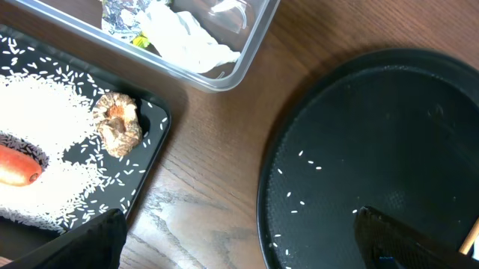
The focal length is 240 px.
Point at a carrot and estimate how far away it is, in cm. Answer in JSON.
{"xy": [20, 170], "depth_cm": 23.0}
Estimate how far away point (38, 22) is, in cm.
25.0
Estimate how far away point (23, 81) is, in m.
0.247
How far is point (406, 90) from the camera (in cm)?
29.9
